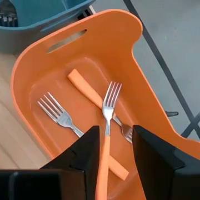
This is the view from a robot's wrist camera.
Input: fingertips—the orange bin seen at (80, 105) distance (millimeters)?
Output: 200 mm.
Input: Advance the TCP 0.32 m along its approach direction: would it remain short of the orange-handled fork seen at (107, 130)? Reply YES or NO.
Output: NO
